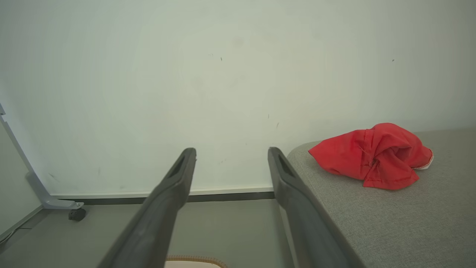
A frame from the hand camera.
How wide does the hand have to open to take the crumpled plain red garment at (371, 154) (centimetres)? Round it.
Roughly 11 centimetres

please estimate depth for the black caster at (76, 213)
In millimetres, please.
Roughly 745 millimetres

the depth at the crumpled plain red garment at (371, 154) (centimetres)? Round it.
Roughly 31 centimetres

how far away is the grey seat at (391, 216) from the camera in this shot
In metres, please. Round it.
Roughly 0.27 metres

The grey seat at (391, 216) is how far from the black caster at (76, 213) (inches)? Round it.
Roughly 42 inches

